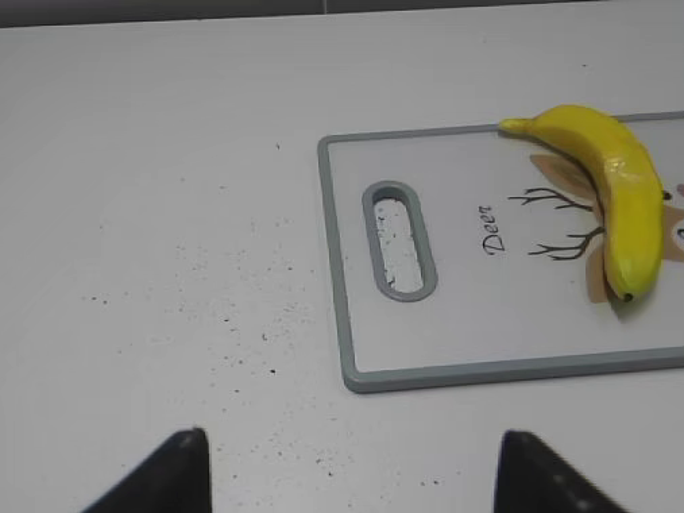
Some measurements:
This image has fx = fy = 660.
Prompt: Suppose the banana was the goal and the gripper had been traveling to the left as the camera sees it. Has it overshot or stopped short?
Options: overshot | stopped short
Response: overshot

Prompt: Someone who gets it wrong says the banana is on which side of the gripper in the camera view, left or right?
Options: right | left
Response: left

